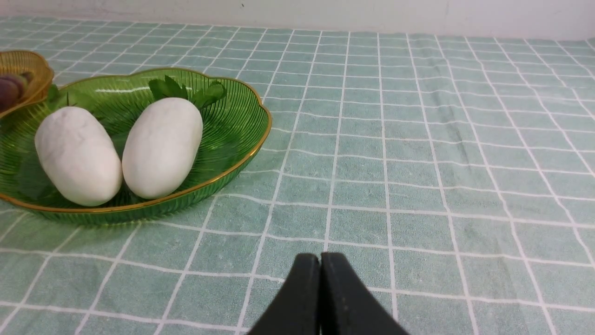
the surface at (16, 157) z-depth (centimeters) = 38.4
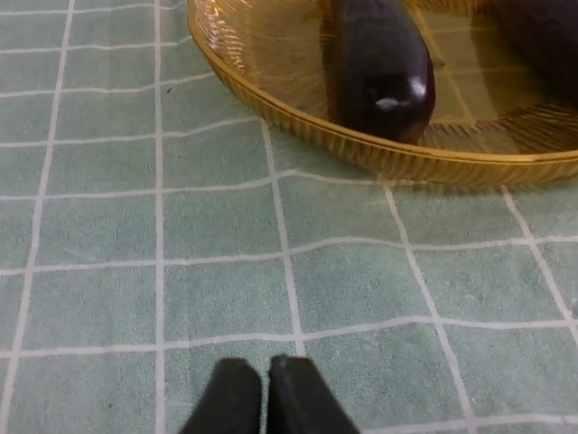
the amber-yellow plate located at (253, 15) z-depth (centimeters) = 42.3
